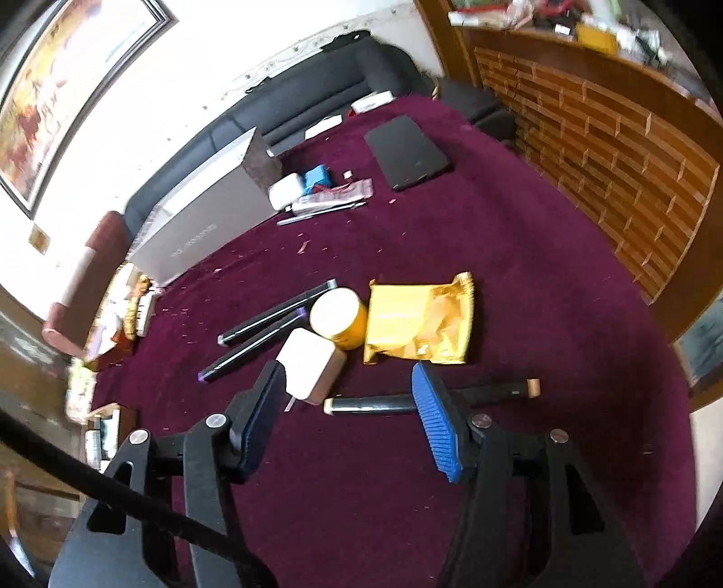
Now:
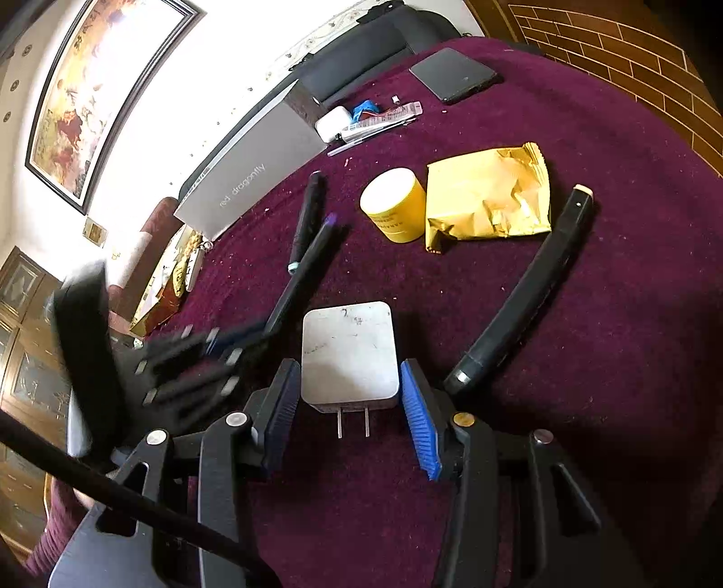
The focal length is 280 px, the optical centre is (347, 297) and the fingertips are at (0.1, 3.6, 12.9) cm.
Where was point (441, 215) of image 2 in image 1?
[379, 342]
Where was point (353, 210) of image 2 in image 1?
[301, 299]
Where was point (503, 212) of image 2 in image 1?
[428, 345]
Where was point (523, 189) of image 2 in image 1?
[447, 325]
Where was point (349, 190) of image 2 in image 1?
[297, 273]
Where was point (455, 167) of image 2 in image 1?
[394, 295]
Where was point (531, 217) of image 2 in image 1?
[449, 350]
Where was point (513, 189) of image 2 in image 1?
[438, 327]
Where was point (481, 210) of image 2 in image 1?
[412, 343]
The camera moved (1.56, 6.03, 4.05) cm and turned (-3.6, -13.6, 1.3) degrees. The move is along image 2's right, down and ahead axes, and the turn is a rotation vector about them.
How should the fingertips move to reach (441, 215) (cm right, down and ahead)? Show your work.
Same point in image 1: (379, 342)
Lens distortion: small
Without the rotation = (379, 342) rotated by (3.6, 13.6, -1.3) degrees = (450, 325)
Shift in y = 325 - 215 = 110 px
Pixels from centre = 325 - 297 = 28 px
Depth = (focal length · move down - pixels from centre · move ahead) / shift = (280 · 6.03 - 28 · 4.05) / 110 = (1688.4 - 113.4) / 110 = 1575 / 110 = 14.3 cm
Right of the camera ≈ 5.2 cm
Down from the camera ≈ -4.6 cm
Offset = (right, down, depth) - fingertips = (5.2, -4.6, 14.3) - (0.1, 3.6, 12.9) = (5.1, -8.2, 1.4) cm
Between the fingers? no
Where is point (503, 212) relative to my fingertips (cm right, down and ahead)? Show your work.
Same point in image 1: (428, 345)
Lens distortion: too large to triangulate
Depth by eye ≈ 11.8 cm
Right of the camera ≈ 7.7 cm
Down from the camera ≈ -4.2 cm
Offset = (right, down, depth) - fingertips = (7.7, -4.2, 11.8) - (0.1, 3.6, 12.9) = (7.6, -7.8, -1.1) cm
Between the fingers? no
